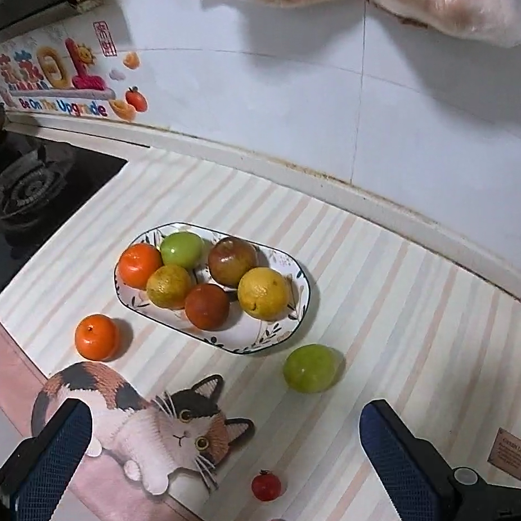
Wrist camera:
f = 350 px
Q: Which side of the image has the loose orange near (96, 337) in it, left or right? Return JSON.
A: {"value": "left"}
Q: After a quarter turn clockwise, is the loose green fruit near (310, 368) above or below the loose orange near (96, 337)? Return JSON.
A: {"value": "below"}
